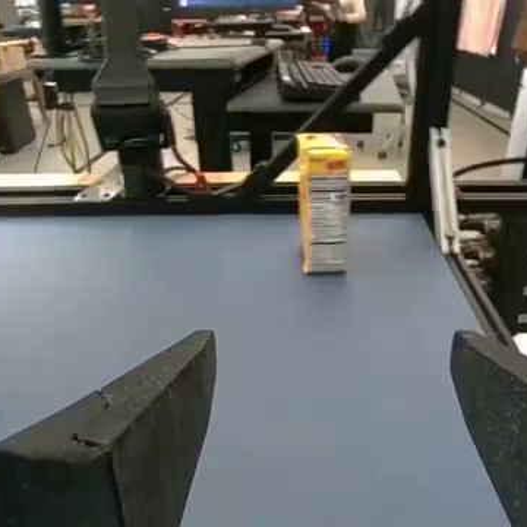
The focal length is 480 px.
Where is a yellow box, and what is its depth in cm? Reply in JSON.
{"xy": [322, 148], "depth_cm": 41.2}
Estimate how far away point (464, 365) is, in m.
0.100
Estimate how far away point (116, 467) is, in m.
0.060
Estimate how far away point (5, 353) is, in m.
0.367
